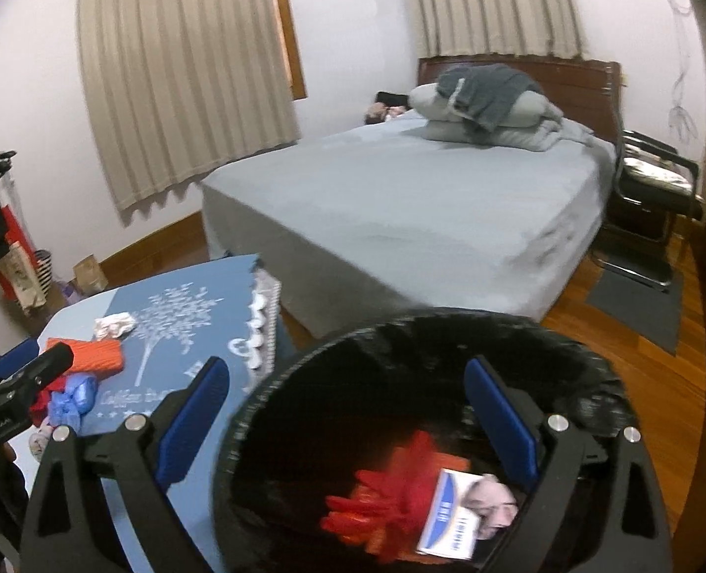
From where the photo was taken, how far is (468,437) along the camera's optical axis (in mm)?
313

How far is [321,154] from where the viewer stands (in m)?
1.389

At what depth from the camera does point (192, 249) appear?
6.485 feet

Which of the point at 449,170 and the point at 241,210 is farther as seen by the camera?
the point at 241,210

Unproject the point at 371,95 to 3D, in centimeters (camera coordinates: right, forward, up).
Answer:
(18.9, 258.4, 190.1)

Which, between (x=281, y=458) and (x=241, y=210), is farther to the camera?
(x=241, y=210)

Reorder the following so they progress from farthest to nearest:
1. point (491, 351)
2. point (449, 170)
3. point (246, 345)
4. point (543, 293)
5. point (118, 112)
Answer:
point (118, 112), point (449, 170), point (543, 293), point (246, 345), point (491, 351)

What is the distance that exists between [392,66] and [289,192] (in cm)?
250.5

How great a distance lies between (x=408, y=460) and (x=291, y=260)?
26.48 inches

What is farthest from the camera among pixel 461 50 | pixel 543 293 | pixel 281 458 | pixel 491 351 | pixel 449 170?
pixel 461 50

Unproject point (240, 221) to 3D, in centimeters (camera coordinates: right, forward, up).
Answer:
(-46.4, 116.8, 26.7)

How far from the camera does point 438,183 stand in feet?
2.683

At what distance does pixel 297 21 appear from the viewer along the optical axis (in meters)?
1.812

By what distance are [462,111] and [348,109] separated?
1732mm

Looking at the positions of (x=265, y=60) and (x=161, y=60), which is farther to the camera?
(x=265, y=60)

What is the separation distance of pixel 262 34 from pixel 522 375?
2605 millimetres

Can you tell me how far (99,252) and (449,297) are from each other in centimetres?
236.3

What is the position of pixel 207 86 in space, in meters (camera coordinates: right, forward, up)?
(-1.037, 1.634, 1.423)

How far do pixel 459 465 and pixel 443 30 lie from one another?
2812mm

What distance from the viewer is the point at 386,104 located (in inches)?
99.03

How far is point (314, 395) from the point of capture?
11.41 inches

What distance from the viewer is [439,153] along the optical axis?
1.156 meters

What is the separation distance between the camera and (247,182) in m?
1.178
